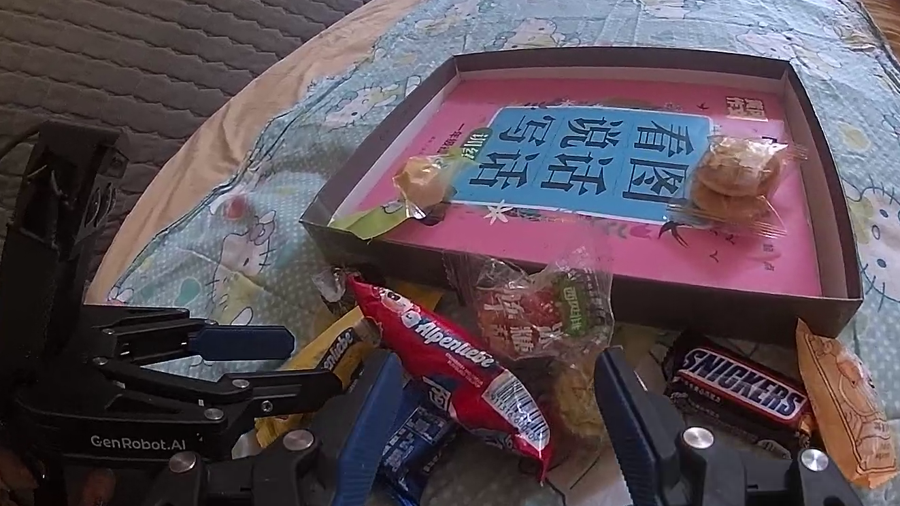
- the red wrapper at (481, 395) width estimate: 2.8 centimetres
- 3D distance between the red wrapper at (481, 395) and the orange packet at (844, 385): 14.2 centimetres
